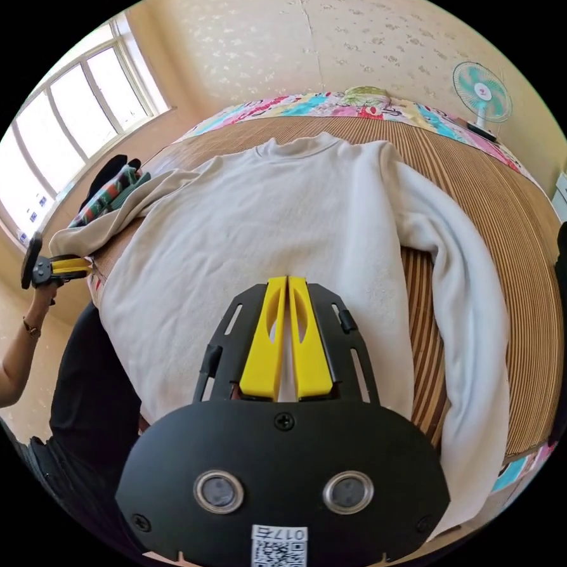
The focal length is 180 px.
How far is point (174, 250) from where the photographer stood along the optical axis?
26.6cm

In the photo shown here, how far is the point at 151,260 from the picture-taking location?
26.8 cm

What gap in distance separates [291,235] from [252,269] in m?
0.069

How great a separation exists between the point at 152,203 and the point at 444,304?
627 millimetres

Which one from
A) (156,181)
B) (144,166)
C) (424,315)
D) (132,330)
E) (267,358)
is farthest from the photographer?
(144,166)

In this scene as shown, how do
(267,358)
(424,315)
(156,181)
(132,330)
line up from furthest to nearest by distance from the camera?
(156,181)
(132,330)
(424,315)
(267,358)

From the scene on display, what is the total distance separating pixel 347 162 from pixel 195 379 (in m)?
0.425

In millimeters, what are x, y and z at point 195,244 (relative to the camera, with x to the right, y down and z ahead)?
(-144, -63, 266)

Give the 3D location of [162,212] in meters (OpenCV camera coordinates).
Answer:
(-0.269, -0.157, 0.327)

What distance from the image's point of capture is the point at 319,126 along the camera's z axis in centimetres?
48.1

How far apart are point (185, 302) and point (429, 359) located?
0.296m

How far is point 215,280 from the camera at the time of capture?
8.92 inches

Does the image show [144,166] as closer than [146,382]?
No

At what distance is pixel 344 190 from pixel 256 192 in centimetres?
15.5

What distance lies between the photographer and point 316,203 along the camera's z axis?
0.827 feet

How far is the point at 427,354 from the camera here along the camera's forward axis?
13.6cm

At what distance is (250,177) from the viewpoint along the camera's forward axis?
0.334 m

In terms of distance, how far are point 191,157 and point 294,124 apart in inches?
17.36

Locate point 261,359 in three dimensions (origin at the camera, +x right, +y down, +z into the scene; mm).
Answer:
(-9, 31, 70)

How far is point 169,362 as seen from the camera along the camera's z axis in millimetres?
182

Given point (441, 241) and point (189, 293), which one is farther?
point (189, 293)

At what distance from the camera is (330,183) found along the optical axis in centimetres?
27.0

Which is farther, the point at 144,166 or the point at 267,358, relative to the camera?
the point at 144,166
